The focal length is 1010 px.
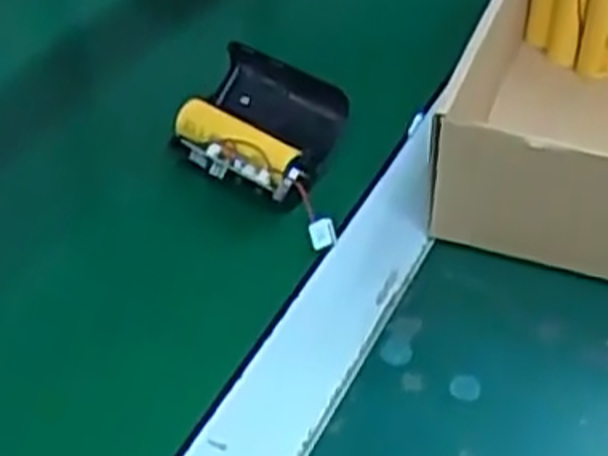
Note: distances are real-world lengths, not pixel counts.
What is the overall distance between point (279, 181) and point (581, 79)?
20.8cm

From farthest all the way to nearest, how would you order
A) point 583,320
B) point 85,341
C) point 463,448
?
point 85,341
point 583,320
point 463,448

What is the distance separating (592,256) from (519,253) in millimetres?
36

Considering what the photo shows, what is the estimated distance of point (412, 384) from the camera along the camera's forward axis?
0.426m

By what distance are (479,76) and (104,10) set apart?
404 millimetres

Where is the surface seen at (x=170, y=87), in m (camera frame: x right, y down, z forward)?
(-0.124, -0.133, 0.966)

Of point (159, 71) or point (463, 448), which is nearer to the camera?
point (463, 448)

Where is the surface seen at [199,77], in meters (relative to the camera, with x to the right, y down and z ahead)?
(-0.099, -0.145, 0.982)

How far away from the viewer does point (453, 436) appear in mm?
408

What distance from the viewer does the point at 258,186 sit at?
1.659 feet

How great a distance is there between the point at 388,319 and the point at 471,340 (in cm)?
3.8

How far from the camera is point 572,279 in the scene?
47.0 cm

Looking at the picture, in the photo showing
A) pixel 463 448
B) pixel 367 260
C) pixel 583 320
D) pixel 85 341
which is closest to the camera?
pixel 463 448

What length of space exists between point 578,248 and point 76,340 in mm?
572

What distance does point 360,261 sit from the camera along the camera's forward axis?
504 millimetres

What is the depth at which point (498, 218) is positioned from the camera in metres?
0.468

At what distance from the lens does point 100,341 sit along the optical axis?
92.7 cm

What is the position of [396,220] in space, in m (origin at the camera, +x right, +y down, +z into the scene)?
(0.047, -0.004, 0.511)

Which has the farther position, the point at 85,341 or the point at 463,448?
the point at 85,341

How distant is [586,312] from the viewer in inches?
17.91

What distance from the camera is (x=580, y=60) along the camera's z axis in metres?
0.594

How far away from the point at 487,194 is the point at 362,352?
9.3cm

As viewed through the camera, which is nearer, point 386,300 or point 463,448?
point 463,448
